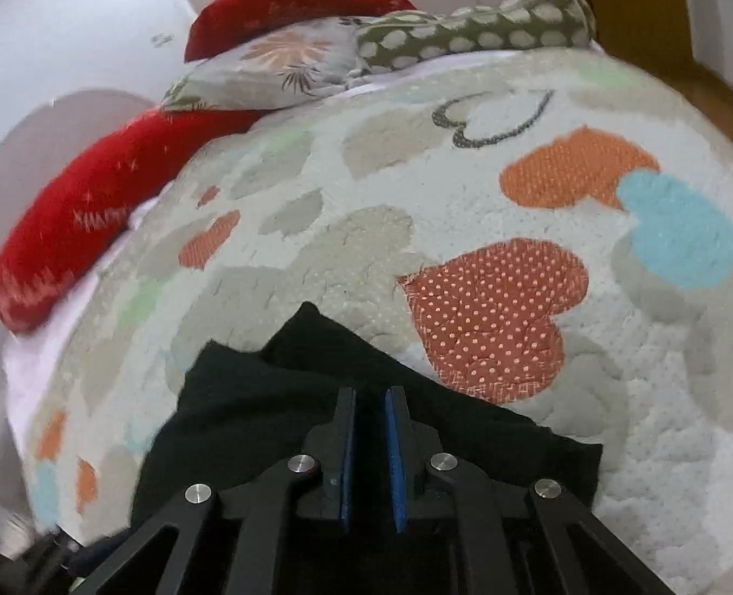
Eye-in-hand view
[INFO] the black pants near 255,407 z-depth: 141mm.
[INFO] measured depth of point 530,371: 121mm.
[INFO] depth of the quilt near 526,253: 156mm.
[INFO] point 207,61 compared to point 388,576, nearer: Point 388,576.
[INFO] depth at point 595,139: 183mm.
